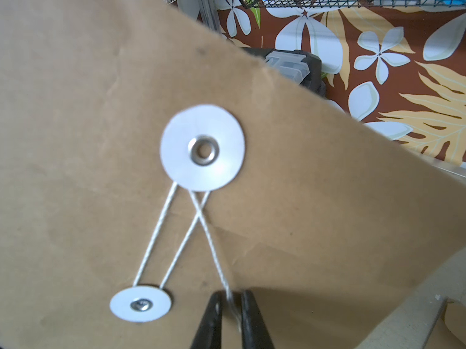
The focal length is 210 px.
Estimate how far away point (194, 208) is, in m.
0.08
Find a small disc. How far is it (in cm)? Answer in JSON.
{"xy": [140, 303], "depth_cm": 9.1}
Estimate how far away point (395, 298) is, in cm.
9.7
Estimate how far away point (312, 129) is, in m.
0.07
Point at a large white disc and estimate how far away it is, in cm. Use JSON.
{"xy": [202, 151], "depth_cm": 6.7}
